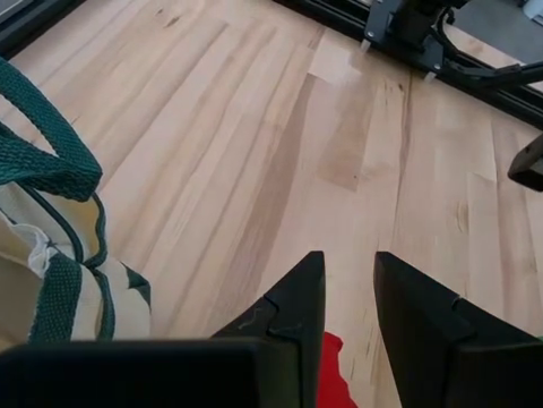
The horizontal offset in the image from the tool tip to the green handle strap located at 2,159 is 0.099 metres left.
